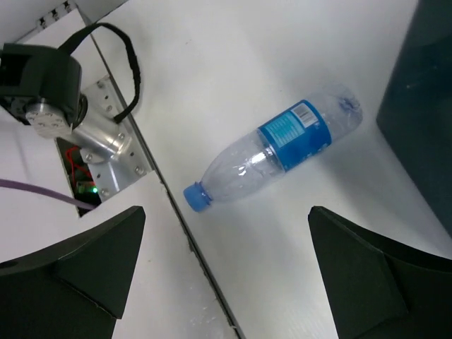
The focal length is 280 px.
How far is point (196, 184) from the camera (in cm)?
33.2
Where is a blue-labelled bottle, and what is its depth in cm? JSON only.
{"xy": [320, 119], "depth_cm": 30.0}
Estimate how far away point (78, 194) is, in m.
0.409
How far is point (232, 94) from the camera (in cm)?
40.3
